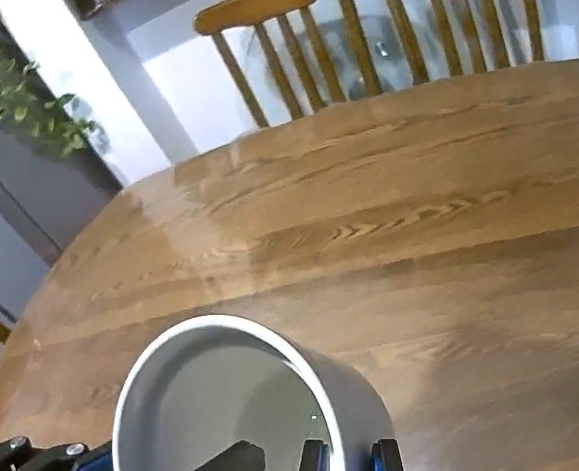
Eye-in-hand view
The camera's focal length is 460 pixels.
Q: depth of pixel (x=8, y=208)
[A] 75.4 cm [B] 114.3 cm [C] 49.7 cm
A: B
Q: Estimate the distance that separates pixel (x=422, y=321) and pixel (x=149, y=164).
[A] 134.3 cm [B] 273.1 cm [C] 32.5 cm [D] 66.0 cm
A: A
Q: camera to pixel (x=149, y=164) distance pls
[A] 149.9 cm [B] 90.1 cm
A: A
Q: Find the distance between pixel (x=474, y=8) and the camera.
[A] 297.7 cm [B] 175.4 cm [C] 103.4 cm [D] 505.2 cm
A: C
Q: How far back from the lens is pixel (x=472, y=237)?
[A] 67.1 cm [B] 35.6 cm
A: B
